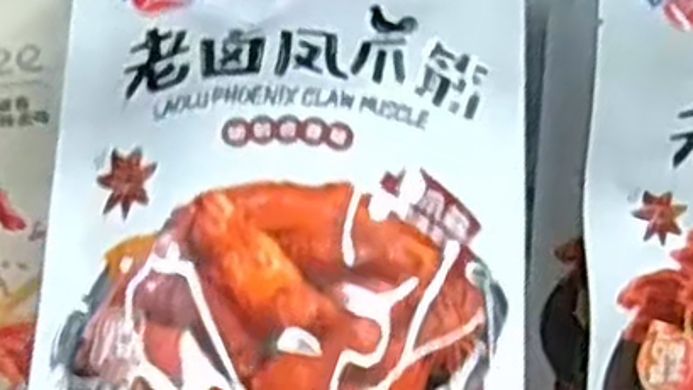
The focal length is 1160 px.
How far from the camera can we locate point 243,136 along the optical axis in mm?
380

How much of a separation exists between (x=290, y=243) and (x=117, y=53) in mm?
97

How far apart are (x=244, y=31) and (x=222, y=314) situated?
9.8 cm

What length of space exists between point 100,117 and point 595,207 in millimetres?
176

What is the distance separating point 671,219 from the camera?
0.419 meters

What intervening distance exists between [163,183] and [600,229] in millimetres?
156

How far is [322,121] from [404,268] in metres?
0.056

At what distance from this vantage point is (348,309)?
36.2cm

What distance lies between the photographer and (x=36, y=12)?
433 mm

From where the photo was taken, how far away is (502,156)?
1.286 ft

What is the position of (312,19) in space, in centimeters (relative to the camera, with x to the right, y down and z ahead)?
(-1.1, -6.0, 39.9)

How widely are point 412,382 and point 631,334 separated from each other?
0.346ft

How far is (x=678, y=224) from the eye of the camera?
42.0 cm

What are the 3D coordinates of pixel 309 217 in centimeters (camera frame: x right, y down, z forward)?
(-1.2, 0.7, 36.8)

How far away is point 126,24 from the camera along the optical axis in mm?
411

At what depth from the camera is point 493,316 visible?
1.227 feet

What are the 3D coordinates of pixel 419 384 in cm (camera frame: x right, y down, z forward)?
(2.3, 5.9, 36.2)

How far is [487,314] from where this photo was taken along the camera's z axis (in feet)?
1.224
